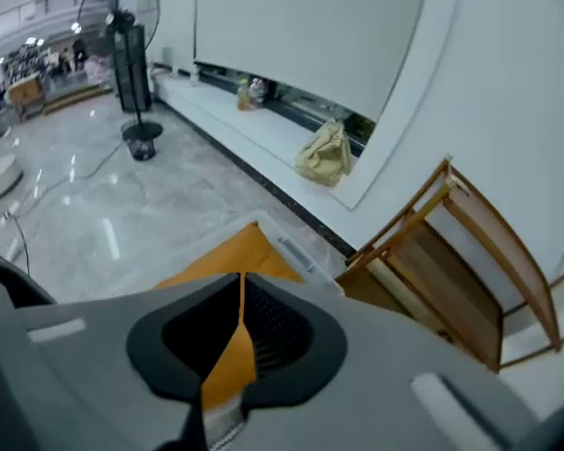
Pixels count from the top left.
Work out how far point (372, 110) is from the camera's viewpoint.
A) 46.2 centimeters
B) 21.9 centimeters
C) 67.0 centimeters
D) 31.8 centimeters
C)
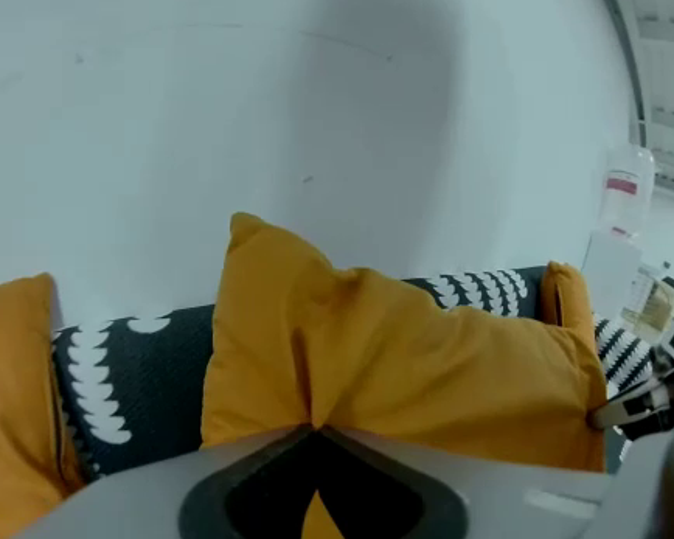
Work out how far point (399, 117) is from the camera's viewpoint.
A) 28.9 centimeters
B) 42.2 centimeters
A)
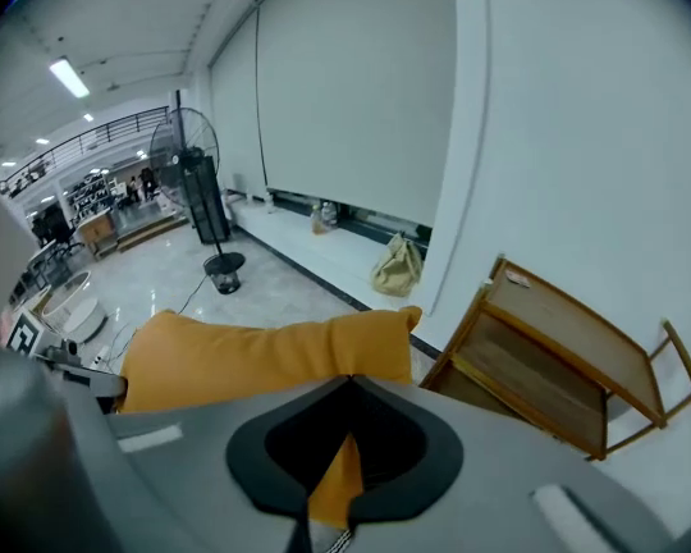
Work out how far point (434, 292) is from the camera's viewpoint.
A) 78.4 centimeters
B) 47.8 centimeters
A)
